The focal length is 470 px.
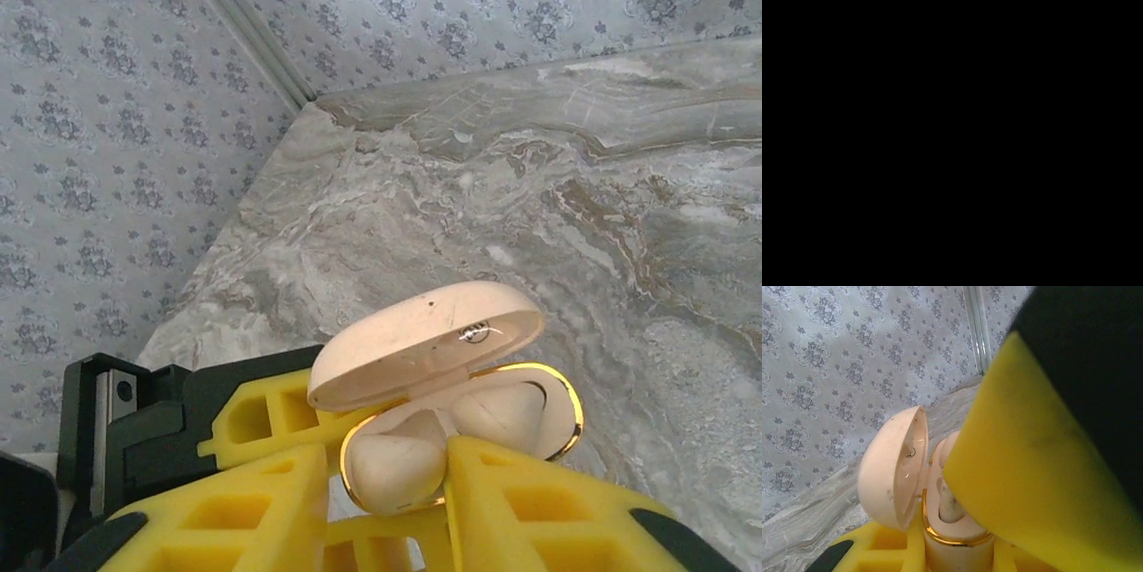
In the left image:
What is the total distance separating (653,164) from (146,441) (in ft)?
1.39

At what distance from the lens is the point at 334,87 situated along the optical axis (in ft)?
2.52

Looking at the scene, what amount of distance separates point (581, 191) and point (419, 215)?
0.16 m

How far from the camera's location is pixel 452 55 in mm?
606

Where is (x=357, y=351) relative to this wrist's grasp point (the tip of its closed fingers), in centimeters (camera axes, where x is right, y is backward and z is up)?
(-0.6, 0.0, 2.3)

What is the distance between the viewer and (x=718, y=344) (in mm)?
296

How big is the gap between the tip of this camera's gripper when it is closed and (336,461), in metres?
0.02

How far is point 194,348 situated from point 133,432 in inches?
18.99

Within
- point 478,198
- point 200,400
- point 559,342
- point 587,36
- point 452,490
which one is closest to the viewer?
point 452,490

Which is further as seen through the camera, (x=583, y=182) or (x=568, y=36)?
(x=568, y=36)

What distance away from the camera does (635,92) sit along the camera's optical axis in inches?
17.40

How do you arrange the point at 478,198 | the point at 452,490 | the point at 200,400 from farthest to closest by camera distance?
the point at 478,198, the point at 200,400, the point at 452,490

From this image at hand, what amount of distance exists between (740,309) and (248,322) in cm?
45.6

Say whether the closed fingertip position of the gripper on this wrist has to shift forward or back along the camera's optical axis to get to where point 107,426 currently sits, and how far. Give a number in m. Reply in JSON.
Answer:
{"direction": "forward", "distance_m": 0.021}

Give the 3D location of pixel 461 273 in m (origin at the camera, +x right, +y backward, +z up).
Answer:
(0.072, -0.428, 0.012)

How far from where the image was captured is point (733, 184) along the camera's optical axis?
1.139 feet

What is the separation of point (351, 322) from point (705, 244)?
302 millimetres

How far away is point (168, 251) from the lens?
0.68m

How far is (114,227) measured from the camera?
61.9 cm

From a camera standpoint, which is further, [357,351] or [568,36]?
[568,36]

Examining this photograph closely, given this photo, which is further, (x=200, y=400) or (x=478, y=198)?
(x=478, y=198)

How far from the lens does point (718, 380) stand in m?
0.29

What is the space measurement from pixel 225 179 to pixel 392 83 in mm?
297

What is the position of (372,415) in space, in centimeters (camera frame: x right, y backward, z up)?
(-0.2, -10.8, -3.0)

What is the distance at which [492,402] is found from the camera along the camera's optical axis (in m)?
0.10

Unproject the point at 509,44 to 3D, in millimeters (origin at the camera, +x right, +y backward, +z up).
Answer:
(153, -554, 290)

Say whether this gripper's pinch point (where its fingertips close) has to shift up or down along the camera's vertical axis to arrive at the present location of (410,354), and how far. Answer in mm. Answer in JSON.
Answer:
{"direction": "up", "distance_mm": 22}
